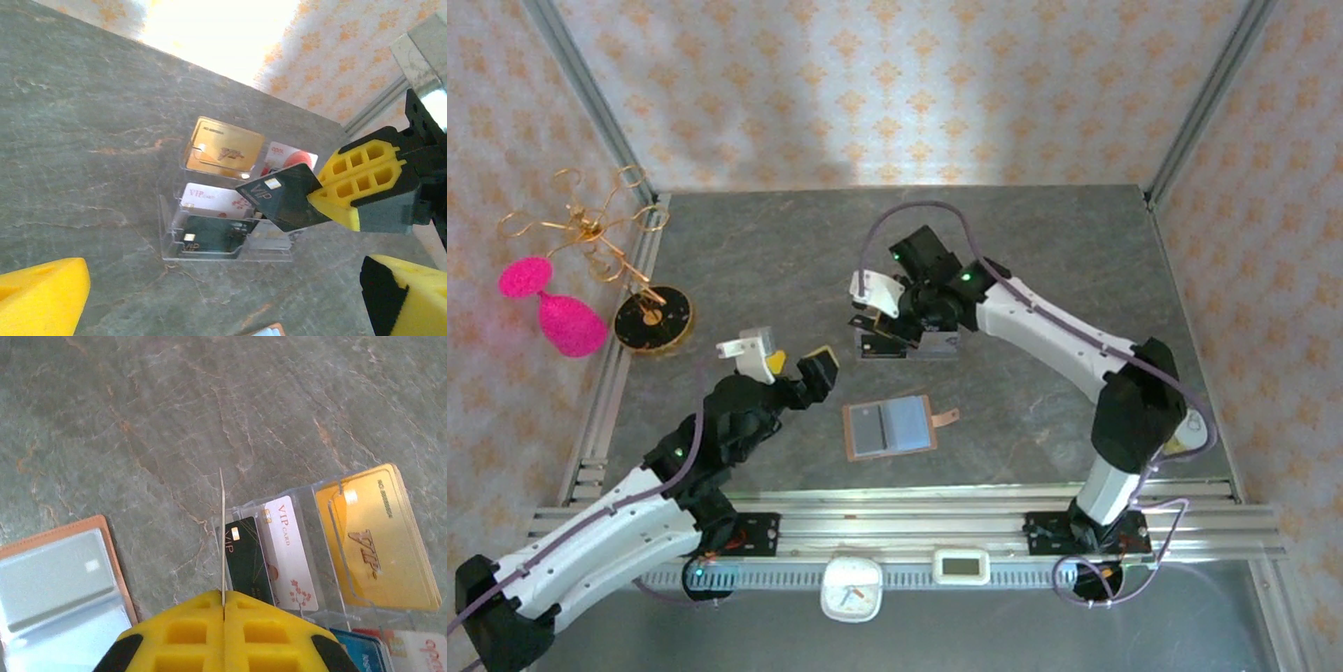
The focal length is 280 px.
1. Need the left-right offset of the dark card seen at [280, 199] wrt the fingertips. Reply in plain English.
4.2 centimetres right, more or less.
